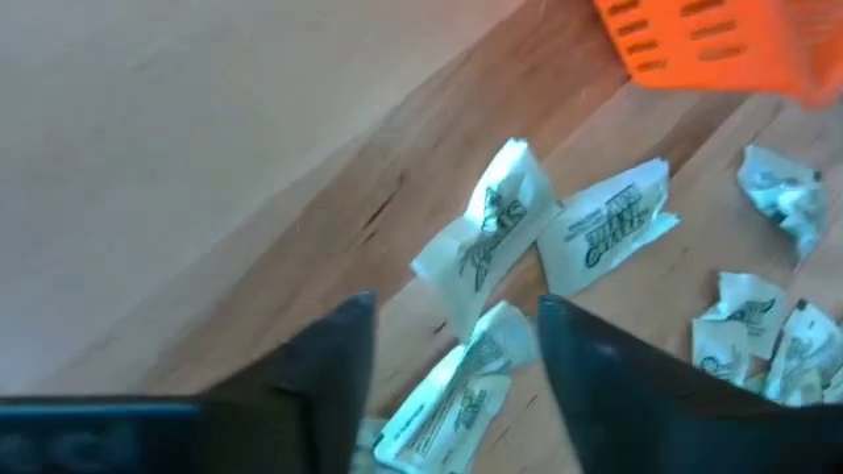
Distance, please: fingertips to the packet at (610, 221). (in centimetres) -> ~8 cm.
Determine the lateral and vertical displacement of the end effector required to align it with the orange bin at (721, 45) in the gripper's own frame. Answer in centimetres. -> 7 cm right, then 7 cm up.
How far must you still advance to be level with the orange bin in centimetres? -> ~3 cm.
